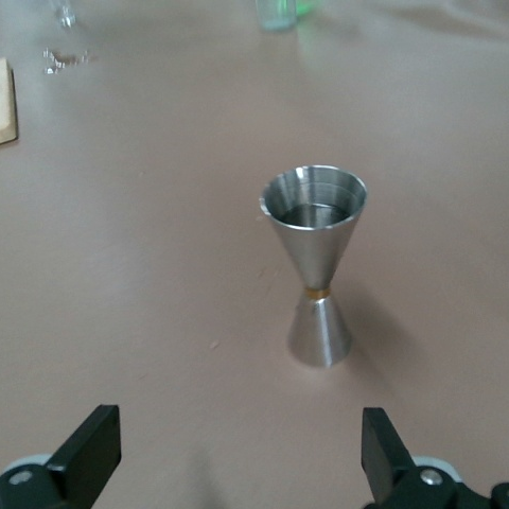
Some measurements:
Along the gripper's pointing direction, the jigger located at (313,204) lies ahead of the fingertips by 6.6 cm.
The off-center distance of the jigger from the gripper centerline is 3.4 cm right.
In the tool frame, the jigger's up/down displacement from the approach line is 8.6 cm up.
